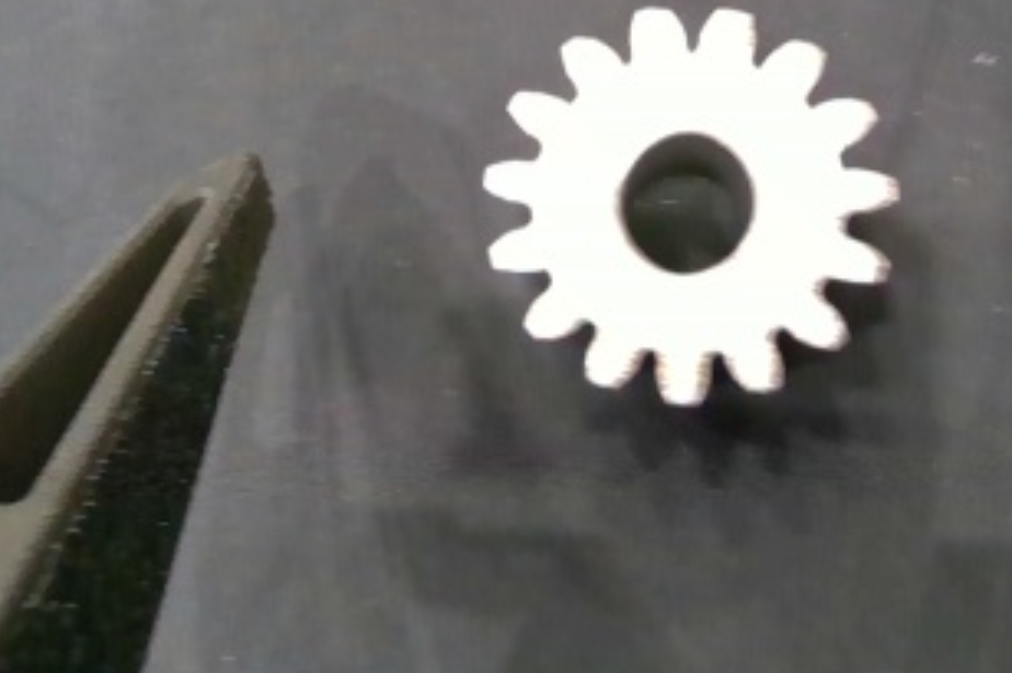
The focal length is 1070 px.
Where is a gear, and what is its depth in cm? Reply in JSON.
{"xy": [691, 113], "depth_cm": 11.3}
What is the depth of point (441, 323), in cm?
13.9
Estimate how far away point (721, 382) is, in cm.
13.6
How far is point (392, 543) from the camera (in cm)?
13.8
